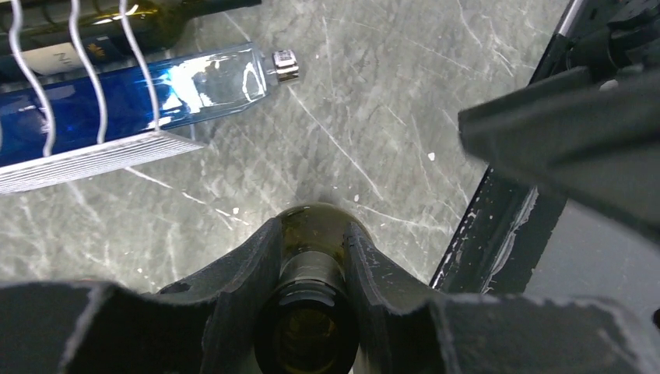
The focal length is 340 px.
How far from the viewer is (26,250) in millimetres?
365

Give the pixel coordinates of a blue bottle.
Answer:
[155,93]

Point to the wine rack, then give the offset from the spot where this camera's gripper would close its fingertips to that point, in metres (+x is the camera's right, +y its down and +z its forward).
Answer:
[93, 152], offset (-0.160, -0.043, 0.086)

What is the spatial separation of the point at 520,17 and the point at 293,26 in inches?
11.18

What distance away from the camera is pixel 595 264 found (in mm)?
447

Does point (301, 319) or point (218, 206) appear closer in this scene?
point (301, 319)

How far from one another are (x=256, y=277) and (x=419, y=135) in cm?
35.5

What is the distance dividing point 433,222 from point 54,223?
1.433 feet

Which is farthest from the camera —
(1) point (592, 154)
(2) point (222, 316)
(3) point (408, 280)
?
(1) point (592, 154)

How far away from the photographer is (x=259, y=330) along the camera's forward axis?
94 mm

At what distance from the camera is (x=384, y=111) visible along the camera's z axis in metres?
0.404

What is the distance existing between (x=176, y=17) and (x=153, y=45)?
35 millimetres

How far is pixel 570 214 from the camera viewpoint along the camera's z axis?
43.7 cm

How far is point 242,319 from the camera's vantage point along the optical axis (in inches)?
3.08

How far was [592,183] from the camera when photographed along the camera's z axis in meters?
0.130

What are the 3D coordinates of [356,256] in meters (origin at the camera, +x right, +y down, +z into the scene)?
(0.009, 0.021, 0.107)

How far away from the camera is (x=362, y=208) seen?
16.03 inches

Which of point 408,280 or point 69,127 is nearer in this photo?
point 408,280

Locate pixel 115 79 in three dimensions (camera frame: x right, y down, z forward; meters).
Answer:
(-0.184, -0.094, 0.287)
